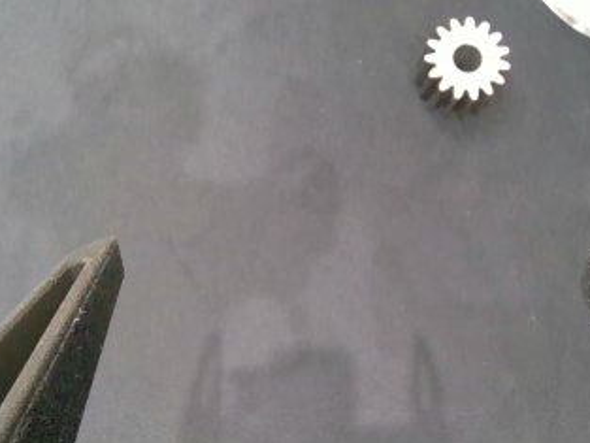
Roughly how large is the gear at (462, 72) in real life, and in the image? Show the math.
True size ≈ 4.4 cm
Endpoints: (451, 108), (479, 22)
Size in pixels = √((479 − 451)² + (108 − 22)²) = 90 px
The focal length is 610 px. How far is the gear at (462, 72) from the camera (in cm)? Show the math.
Depth = focal length × true size ÷ size in pixels = 610 × 4.4 ÷ 90 = 29.8 cm
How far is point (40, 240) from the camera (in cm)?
30.8
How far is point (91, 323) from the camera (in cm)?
10.8
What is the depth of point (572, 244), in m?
0.319
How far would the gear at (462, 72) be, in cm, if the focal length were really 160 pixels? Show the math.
Depth = focal length × true size ÷ size in pixels = 160 × 4.4 ÷ 90 = 7.8 cm
